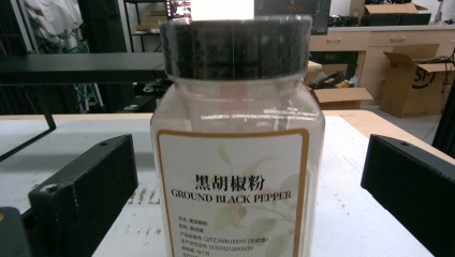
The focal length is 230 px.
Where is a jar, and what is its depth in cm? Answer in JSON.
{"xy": [237, 122], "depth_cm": 8.2}
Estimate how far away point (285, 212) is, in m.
0.093
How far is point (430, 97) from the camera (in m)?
2.201
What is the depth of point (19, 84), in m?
0.235
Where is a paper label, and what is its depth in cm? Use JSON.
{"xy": [233, 174], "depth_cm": 8.5}
